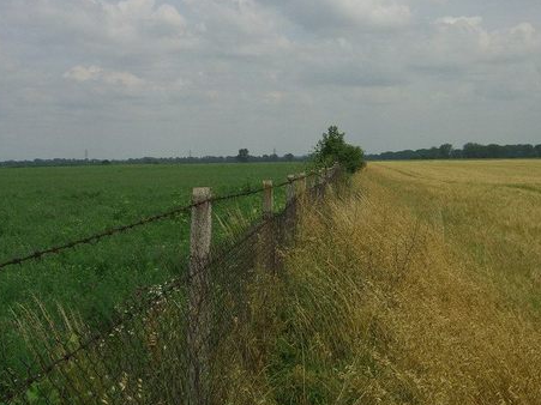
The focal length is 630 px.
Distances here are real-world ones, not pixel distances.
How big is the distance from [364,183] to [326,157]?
21.0ft

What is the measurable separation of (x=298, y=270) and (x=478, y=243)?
5614mm

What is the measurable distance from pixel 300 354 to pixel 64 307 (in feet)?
11.0

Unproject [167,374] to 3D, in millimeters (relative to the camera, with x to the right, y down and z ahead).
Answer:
(-551, 924, 3433)

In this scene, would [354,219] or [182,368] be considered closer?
[182,368]

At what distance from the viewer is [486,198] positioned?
21.8 m

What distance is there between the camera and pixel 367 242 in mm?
6997

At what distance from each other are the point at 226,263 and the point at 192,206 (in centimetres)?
57

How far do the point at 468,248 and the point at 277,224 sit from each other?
15.8 feet

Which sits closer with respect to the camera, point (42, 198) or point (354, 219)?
point (354, 219)

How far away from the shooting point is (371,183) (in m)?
28.3

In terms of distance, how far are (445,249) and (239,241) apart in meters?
4.52

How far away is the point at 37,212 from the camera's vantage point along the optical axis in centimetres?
2009

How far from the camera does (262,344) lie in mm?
4992

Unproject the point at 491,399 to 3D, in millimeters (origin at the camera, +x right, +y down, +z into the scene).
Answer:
(1407, 1259, 3932)

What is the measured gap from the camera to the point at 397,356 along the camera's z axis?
4278 mm

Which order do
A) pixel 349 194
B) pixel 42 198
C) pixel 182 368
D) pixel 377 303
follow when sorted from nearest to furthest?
pixel 182 368, pixel 377 303, pixel 349 194, pixel 42 198

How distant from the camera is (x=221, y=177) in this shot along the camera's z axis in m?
54.6

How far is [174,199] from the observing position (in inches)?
1012

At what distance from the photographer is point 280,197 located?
20358 mm

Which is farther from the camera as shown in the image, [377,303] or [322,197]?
[322,197]

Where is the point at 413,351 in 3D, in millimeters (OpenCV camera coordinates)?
(968, 1014, 4211)

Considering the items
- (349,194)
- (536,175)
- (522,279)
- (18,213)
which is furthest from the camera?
(536,175)
